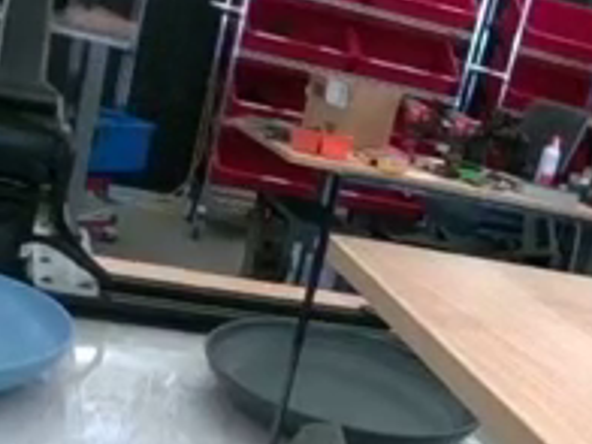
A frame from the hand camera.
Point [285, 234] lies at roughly 10.1 feet from the camera.
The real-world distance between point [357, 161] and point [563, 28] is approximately 5.5 feet.
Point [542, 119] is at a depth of 11.6 feet.
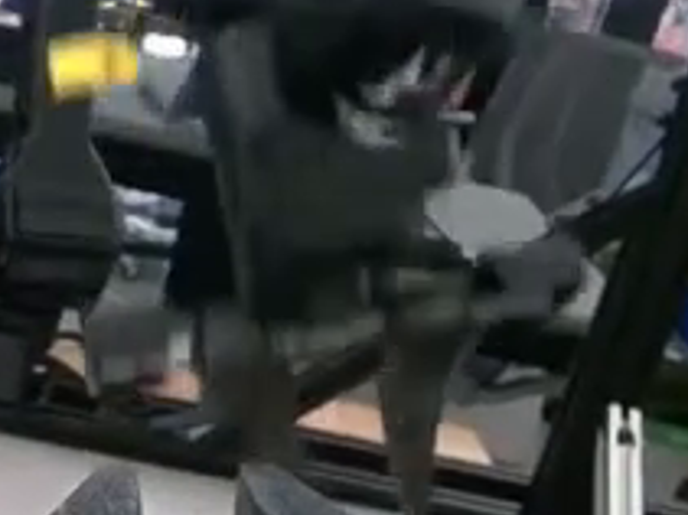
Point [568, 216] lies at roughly 2.2 feet from the camera.
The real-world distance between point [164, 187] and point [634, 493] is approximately 1.5 feet.
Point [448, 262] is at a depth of 1.2 feet.
